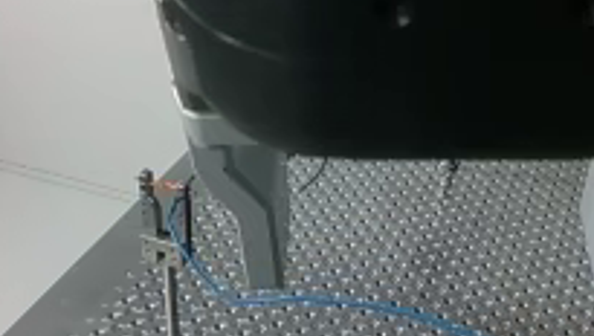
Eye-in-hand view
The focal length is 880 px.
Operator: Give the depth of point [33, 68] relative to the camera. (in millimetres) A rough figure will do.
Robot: approximately 1886 millimetres
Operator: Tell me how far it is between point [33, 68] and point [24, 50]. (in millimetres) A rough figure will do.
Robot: approximately 39 millimetres
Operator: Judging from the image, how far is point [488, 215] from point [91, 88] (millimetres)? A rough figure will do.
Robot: approximately 1212 millimetres
